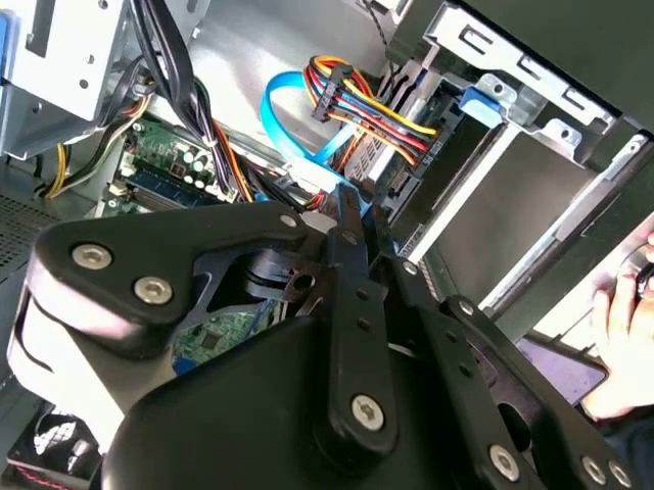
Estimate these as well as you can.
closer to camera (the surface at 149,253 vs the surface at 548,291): surface at 149,253
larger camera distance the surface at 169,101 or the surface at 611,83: surface at 169,101
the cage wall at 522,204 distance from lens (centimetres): 23.4
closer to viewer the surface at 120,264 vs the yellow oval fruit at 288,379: not in this picture
